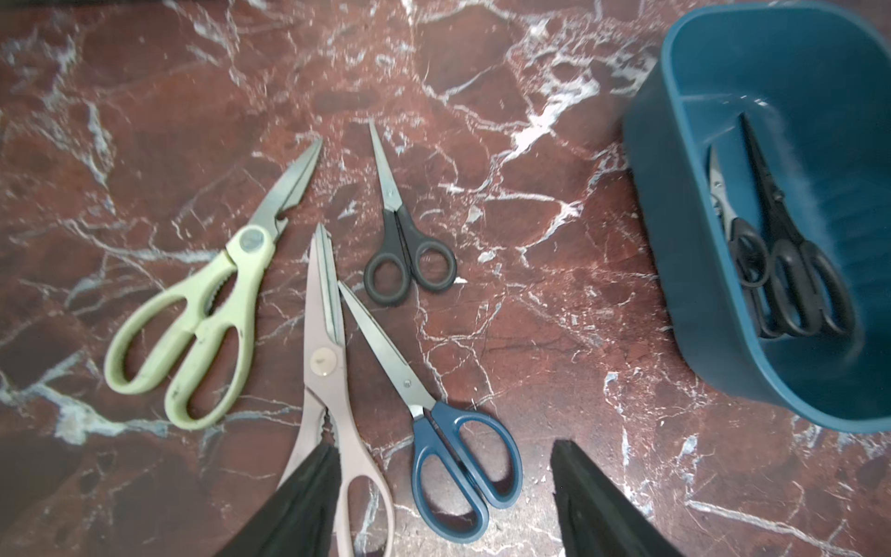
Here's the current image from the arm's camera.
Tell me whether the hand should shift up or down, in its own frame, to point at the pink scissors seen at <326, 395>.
down
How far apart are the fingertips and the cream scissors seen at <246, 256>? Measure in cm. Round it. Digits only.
18
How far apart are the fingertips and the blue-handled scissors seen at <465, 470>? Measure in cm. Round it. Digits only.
11
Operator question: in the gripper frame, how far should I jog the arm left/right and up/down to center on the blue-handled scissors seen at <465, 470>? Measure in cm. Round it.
right: 1 / down: 10
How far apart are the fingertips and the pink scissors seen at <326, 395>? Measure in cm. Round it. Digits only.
12
